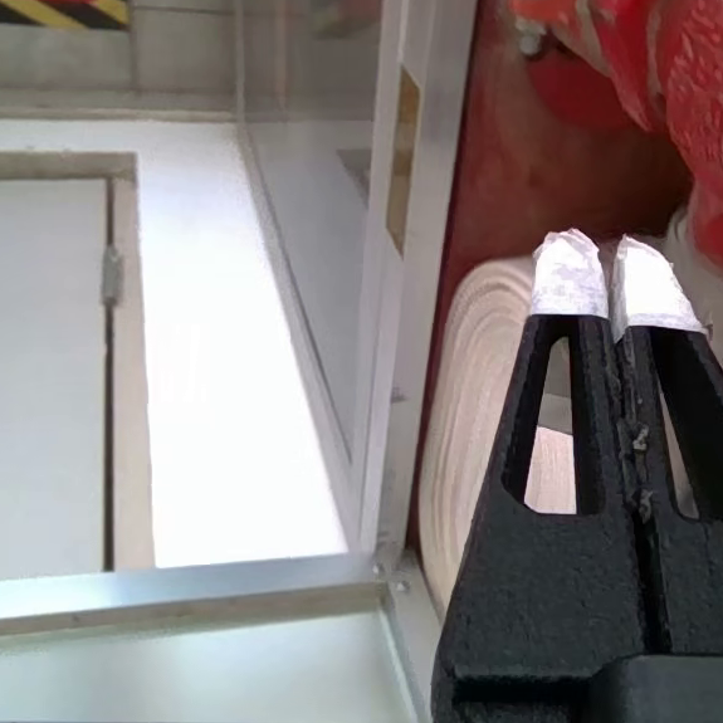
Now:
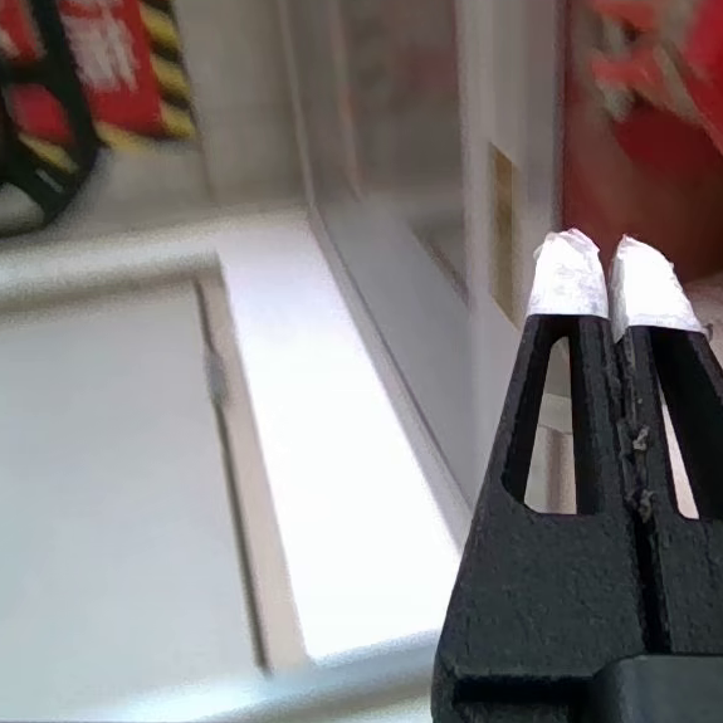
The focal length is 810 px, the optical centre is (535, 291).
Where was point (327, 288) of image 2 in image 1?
[243, 204]
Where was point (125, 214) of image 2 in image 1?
[40, 96]
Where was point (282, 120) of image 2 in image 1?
[223, 24]
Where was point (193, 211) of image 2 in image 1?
[115, 105]
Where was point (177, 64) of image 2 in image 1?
out of view
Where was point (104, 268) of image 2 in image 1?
[9, 148]
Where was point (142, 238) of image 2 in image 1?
[56, 123]
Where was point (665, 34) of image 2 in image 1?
out of view
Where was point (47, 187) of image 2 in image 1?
out of view
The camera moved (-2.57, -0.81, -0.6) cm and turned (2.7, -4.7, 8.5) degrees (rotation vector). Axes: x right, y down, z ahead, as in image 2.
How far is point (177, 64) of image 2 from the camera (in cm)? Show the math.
Match in image 1: out of view, so can't triangulate
Estimated depth ~ 144.9 cm
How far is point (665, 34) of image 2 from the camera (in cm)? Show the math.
Match in image 1: out of view, so can't triangulate
Estimated depth ~ 35.9 cm
